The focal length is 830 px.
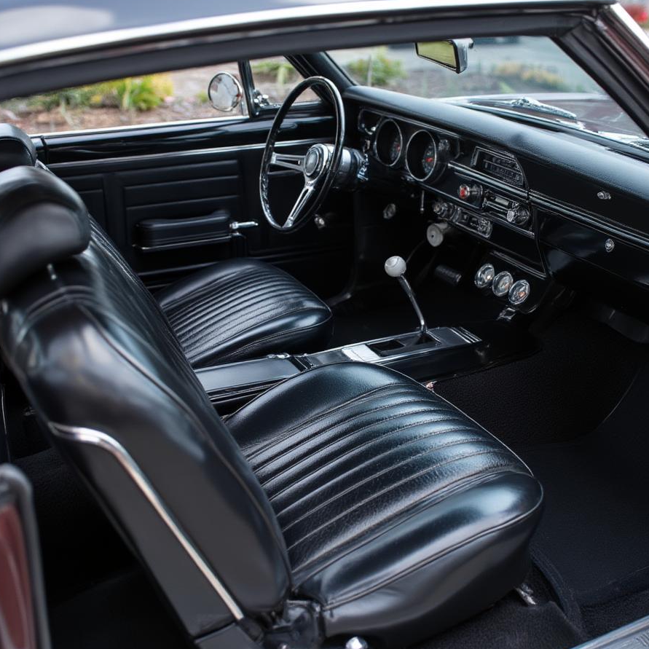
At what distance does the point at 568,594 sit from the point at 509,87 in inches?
74.9

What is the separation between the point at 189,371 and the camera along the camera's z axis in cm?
142

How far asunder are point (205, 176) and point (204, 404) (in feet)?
6.56

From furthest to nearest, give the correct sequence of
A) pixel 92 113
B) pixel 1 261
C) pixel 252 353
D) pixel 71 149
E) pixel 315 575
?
pixel 92 113 → pixel 71 149 → pixel 252 353 → pixel 315 575 → pixel 1 261

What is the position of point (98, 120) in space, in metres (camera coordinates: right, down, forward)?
(-0.93, -0.84, 3.44)

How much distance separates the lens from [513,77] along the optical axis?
3.17 meters

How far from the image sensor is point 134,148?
9.62ft

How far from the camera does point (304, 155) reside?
2.99m

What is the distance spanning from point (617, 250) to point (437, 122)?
864mm

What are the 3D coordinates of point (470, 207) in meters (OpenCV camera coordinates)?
(0.48, -0.38, 2.71)

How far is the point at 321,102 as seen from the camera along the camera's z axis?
3.30 m

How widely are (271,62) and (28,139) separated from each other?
159cm

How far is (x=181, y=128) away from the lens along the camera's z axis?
3036 mm

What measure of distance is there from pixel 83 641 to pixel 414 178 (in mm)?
1945

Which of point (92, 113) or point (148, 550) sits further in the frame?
point (92, 113)

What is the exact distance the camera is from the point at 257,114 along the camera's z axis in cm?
317

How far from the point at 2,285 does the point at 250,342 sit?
133 cm

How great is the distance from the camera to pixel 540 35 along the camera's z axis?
1.19 meters

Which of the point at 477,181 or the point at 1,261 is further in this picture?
the point at 477,181

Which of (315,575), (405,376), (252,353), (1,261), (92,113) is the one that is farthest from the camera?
(92,113)

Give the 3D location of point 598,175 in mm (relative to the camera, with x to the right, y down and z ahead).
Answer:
(682, -370, 2063)

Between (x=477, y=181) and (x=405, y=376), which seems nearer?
(x=405, y=376)

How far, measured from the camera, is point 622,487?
7.42 feet
